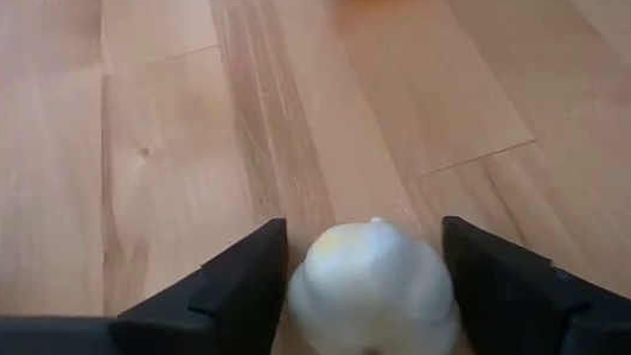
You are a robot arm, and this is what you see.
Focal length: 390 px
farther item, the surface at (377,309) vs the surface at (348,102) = the surface at (348,102)
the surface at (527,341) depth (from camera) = 67 millimeters
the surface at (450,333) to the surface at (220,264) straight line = 56 millimeters
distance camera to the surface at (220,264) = 78 millimeters
